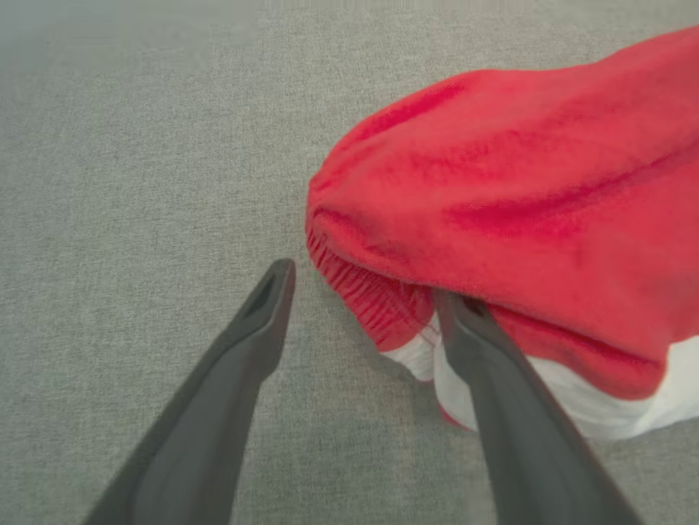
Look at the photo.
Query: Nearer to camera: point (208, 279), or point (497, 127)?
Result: point (497, 127)
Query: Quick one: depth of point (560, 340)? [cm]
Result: 9.1 centimetres
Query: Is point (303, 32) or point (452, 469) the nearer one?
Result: point (452, 469)
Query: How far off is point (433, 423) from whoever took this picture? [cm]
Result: 14.2 centimetres
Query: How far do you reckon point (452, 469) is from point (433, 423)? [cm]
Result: 1.7 centimetres
